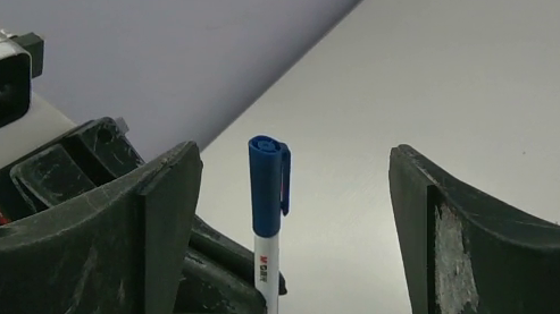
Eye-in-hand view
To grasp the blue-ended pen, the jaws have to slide left.
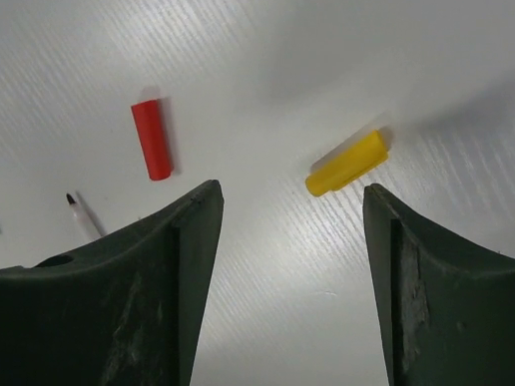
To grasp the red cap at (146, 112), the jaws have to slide left.
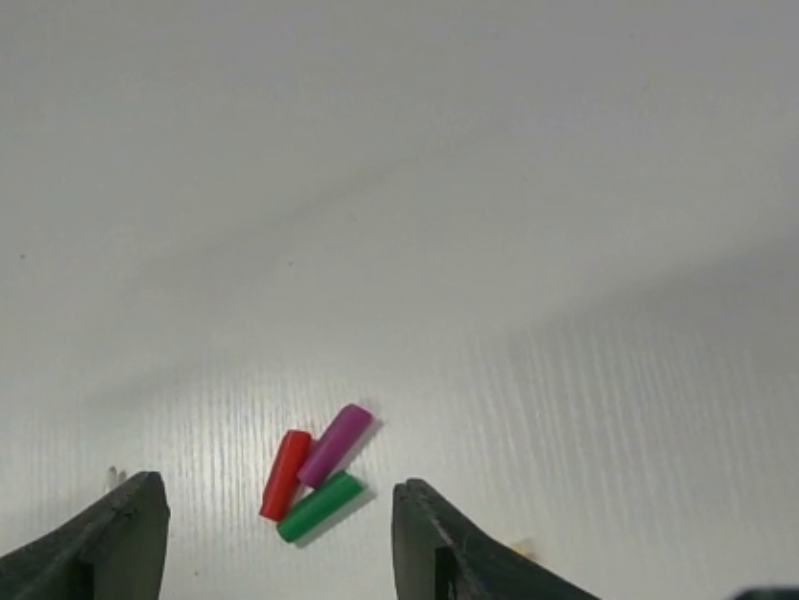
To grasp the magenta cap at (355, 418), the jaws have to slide right.
